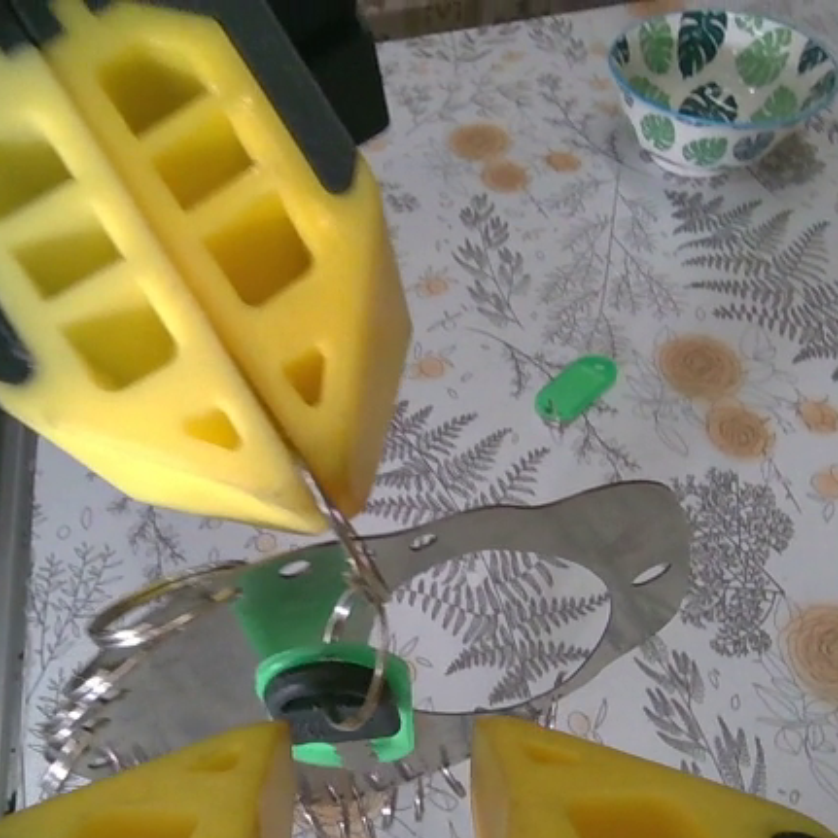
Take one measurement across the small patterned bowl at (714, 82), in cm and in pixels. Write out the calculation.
Real size: about 12.1 cm
Edges: (628, 117), (823, 46)
Apparent size = sqrt((823 - 628)^2 + (117 - 46)^2) = 208 px
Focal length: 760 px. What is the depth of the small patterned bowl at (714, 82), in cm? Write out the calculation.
Depth = focal length * real size / apparent size = 760 * 12.1 / 208 = 44.2 cm
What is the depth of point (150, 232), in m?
0.09
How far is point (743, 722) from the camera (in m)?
0.27
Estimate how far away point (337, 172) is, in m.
0.09
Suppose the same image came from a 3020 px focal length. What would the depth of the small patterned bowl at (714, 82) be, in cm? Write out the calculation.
Depth = focal length * real size / apparent size = 3020 * 12.1 / 208 = 175.7 cm
